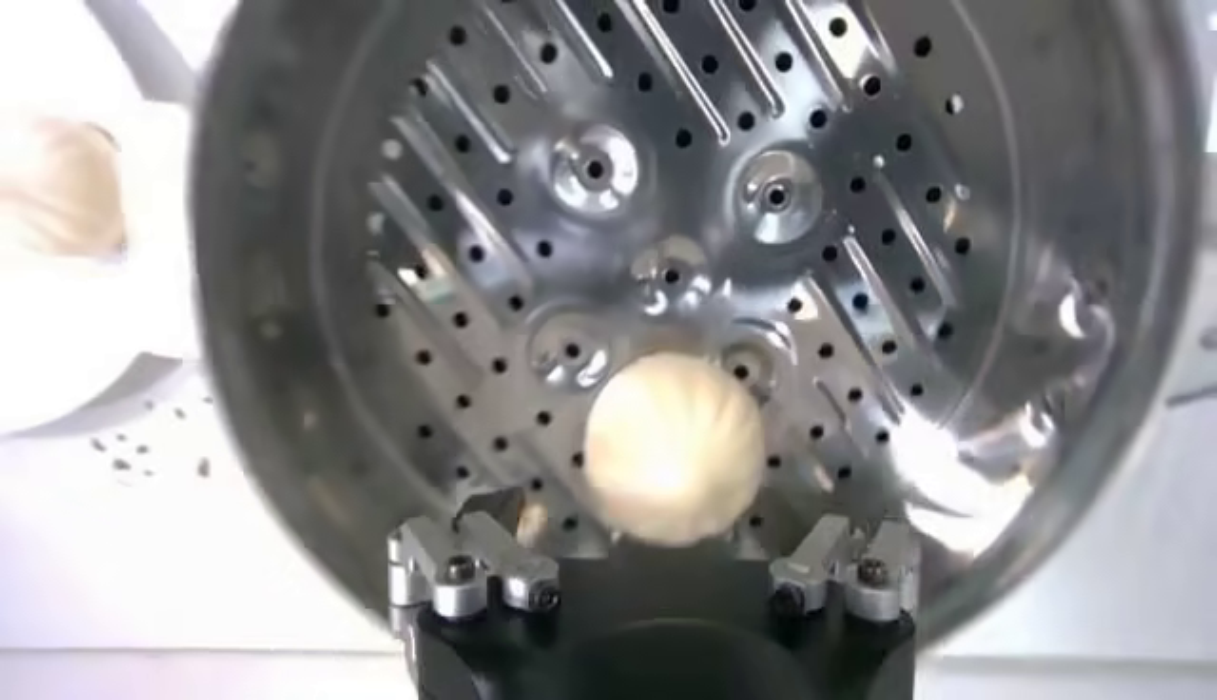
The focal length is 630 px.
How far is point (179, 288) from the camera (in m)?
0.20
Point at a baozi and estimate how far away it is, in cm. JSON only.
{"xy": [672, 447], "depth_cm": 23.3}
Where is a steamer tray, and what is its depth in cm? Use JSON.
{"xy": [856, 286], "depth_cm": 25.9}
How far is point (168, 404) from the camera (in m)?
0.42
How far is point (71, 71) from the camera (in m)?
0.35
